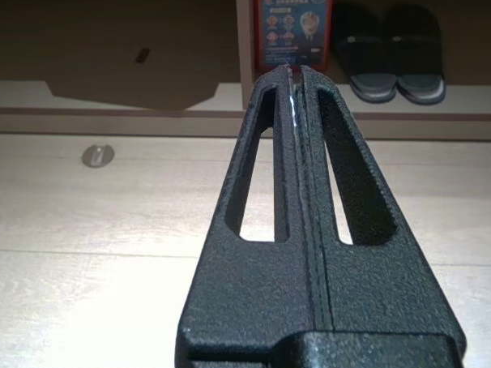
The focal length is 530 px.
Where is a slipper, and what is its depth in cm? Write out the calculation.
Pixel: (360, 41)
Endpoints: (338, 59), (386, 46)
Apparent size = √((386 - 338)² + (59 - 46)²) = 50 px
Actual size ≈ 9.6 cm
Distance = focal length × actual size / apparent size = 530 × 9.6 / 50 = 101.8 cm
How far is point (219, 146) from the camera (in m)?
0.989
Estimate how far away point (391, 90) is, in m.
0.944
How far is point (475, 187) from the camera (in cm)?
90.7
